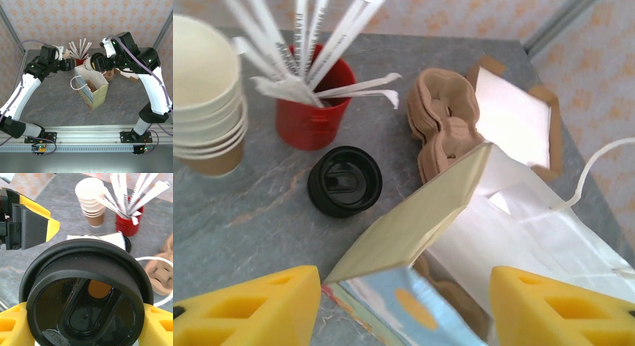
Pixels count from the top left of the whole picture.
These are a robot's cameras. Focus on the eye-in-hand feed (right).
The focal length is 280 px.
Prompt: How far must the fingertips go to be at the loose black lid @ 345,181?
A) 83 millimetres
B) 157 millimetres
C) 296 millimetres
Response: C

